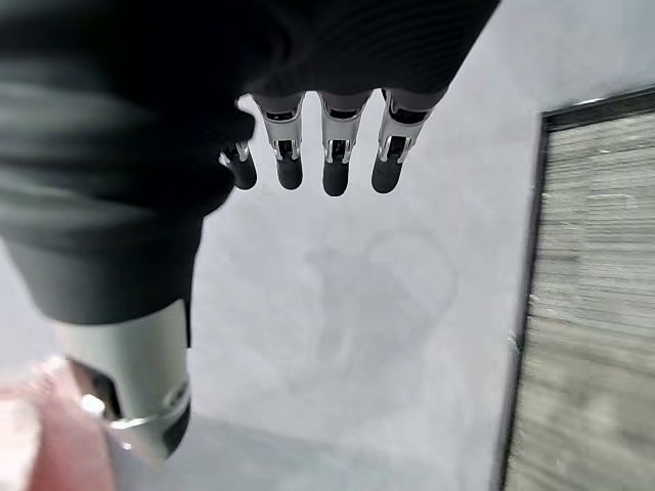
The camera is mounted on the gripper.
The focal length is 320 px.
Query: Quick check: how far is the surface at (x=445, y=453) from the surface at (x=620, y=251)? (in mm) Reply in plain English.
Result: Close to 445 millimetres.
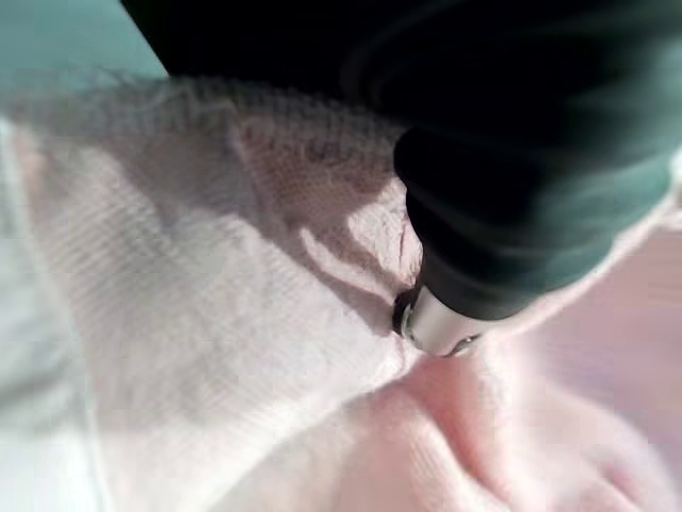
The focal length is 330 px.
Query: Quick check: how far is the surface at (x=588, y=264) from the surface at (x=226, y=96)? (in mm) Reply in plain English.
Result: Close to 117 millimetres.
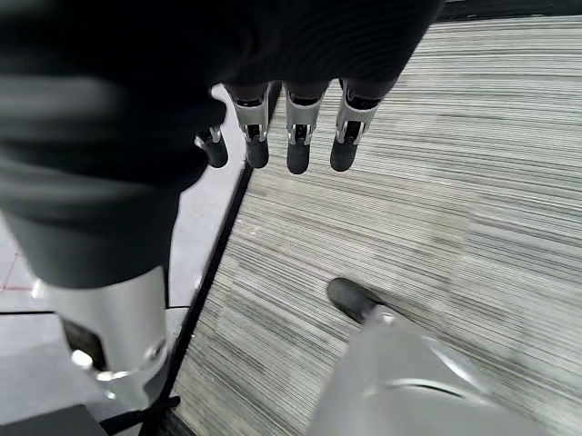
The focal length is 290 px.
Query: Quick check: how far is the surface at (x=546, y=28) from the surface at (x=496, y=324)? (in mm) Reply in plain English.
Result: Close to 570 millimetres.
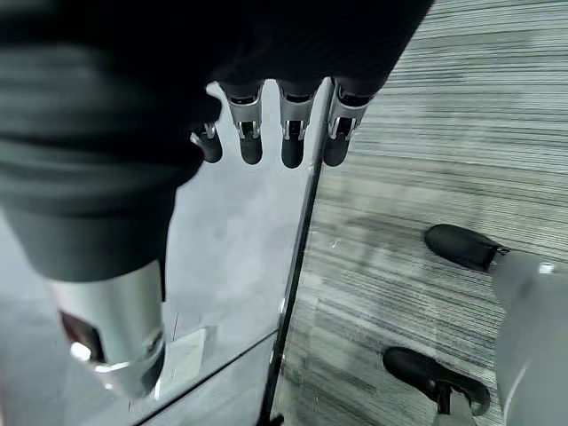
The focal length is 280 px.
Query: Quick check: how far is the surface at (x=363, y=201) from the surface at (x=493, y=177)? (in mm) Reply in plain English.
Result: Close to 235 millimetres.
